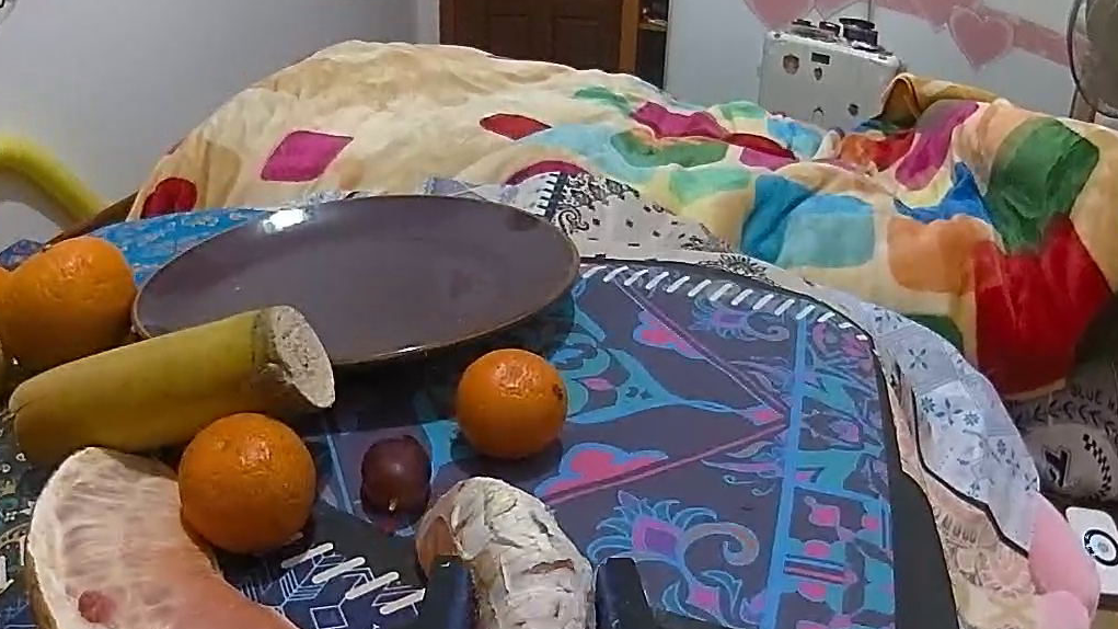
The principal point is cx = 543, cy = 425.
Question: quick one: x, y, z of the dark plum from the camera in centimetres? axes x right, y down, z forward.
Answer: (-3.6, 1.5, 18.2)

